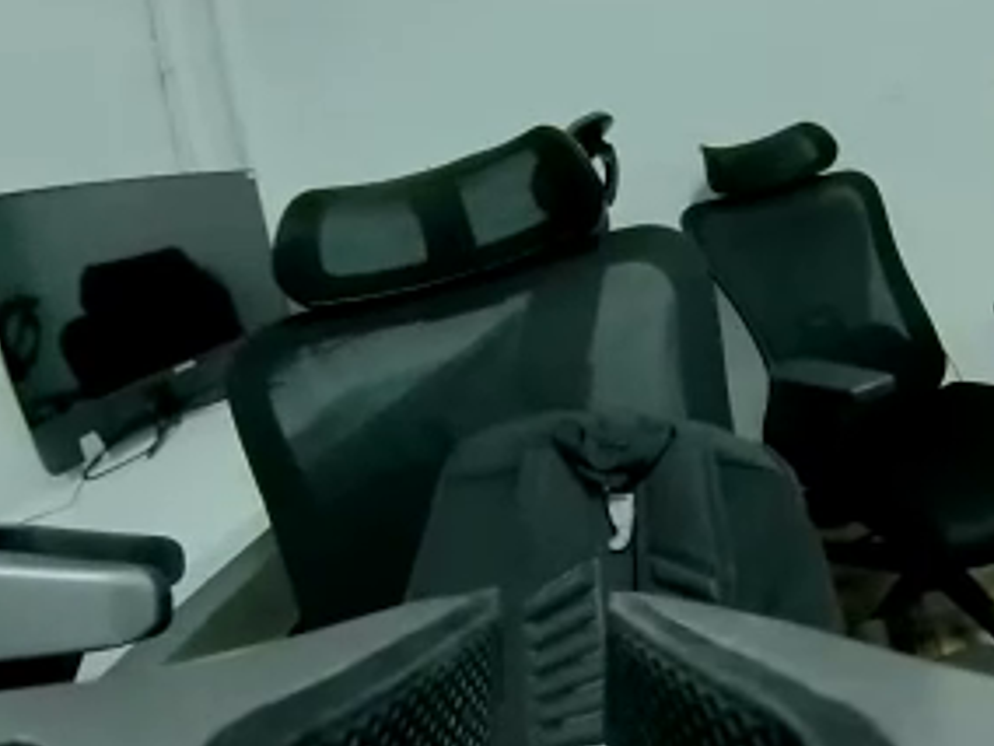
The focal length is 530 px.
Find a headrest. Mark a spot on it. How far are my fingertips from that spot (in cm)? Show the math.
Where the fingertips would meet: at (514, 576), depth ≈ 10.7 cm
Headrest: at (530, 197), depth ≈ 61.3 cm
Forward = object depth - fingertip depth = 61.3 - 10.7 = 50.6 cm
Right of the fingertips ≈ -1.3 cm
Down from the fingertips ≈ -20.5 cm
Straight-line distance = √(forward² + right² + down²) = √(50.6² + (-1.3)² + (-20.5)²) = 54.6 cm
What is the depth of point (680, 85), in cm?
132.9
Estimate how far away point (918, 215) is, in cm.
127.9
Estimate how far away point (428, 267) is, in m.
0.618
